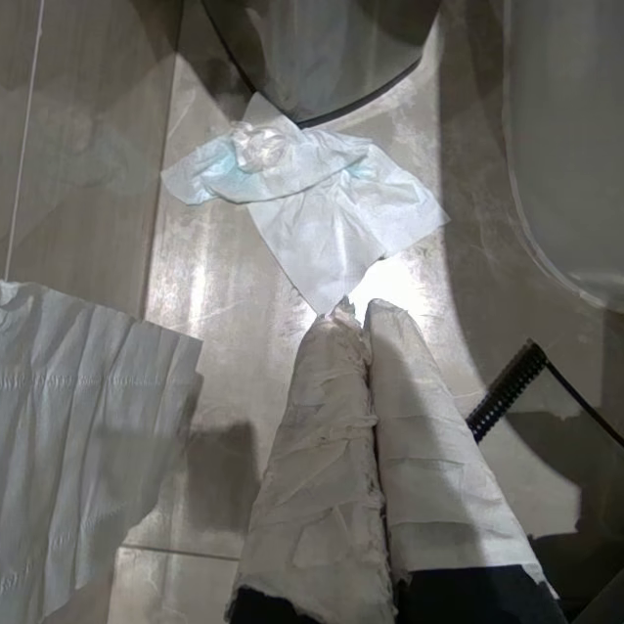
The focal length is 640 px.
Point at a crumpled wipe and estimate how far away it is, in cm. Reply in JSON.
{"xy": [307, 196], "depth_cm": 62.7}
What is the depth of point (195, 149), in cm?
63.7
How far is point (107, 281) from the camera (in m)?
0.522
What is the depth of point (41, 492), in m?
0.178
